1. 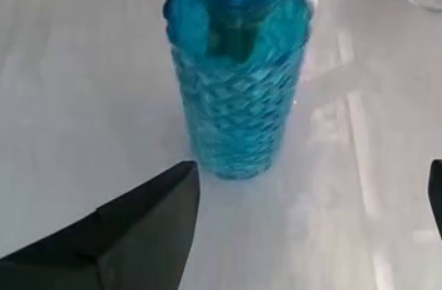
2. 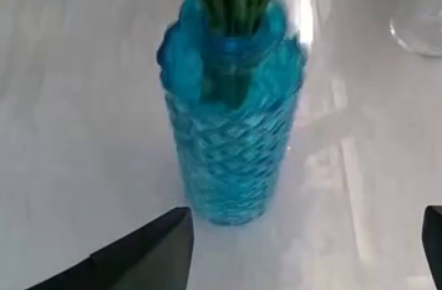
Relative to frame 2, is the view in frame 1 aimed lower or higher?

lower

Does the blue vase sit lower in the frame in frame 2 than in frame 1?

yes

